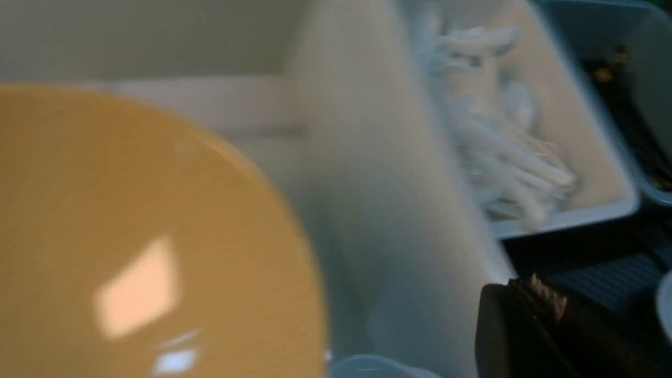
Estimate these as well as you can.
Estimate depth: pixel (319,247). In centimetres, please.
The camera is 44.3 cm from pixel (319,247).
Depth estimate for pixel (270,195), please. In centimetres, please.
Looks like 22.7 cm.
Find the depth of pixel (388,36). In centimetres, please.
Pixel (388,36) sits about 39.2 cm away.
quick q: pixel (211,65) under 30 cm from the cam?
no
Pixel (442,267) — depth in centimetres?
About 33.9 cm from the camera.
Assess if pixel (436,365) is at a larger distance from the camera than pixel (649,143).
no
